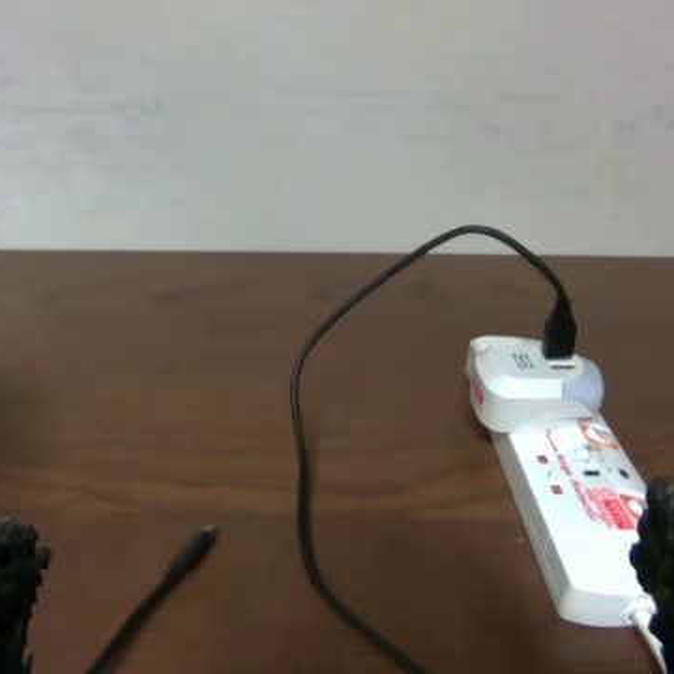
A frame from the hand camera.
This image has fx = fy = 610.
how far r the fingers from the white adapter located at (571,474)
I need it in millimetres. A rough figure will do.
236 millimeters
